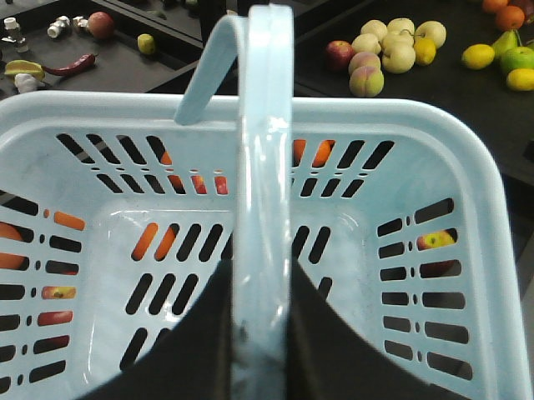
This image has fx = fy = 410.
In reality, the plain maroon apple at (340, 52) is 7.6 centimetres wide.
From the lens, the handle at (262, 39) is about 10.5 centimetres away.
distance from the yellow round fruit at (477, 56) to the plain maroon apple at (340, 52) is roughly 35.6 centimetres
